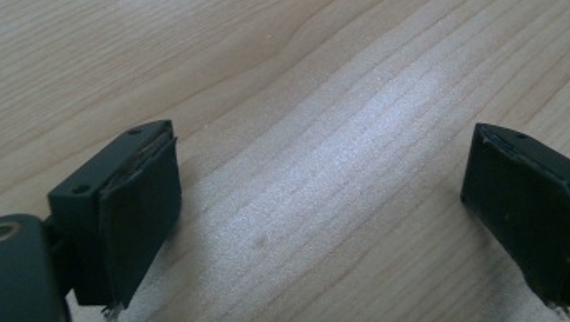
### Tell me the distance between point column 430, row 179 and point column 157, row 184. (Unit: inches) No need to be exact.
3 in.

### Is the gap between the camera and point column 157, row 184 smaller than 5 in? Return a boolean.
True

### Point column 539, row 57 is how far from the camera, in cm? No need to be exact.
12 cm.

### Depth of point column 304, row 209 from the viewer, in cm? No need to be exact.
10 cm.

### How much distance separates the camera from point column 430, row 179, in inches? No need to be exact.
4 in.

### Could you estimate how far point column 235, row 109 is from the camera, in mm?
114 mm.

